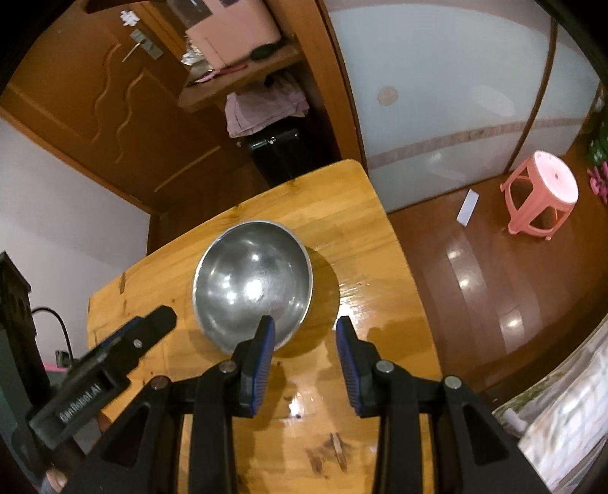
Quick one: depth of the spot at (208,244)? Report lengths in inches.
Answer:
11.0 inches
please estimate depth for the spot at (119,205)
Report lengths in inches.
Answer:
42.7 inches
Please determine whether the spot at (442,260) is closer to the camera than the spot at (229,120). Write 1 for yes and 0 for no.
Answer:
0
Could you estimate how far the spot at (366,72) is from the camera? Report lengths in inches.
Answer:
13.0 inches
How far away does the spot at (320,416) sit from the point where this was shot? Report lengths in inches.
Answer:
7.1 inches
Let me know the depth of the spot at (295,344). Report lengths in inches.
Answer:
8.2 inches
